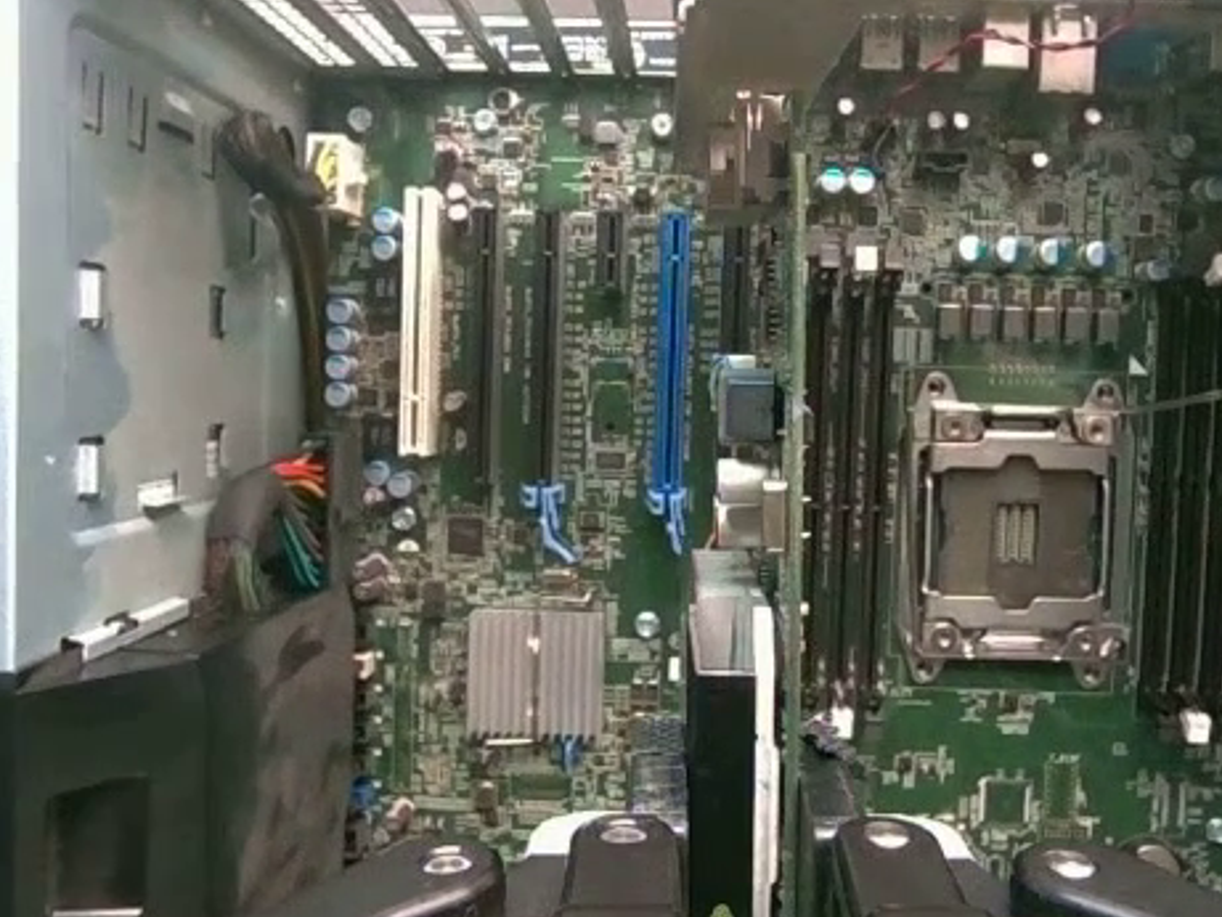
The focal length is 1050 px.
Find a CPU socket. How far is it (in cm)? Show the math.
Location: (1003, 536)
Endpoints: (1011, 661), (1019, 407)
Size in the image = √((1019 - 1011)² + (661 - 407)²) = 254 px
Real size ≈ 8.4 cm
Distance = focal length × real size / size in the image = 1050 × 8.4 / 254 = 34.7 cm
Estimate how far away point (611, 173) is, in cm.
34.4
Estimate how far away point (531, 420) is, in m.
0.35
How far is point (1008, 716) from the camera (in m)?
0.35
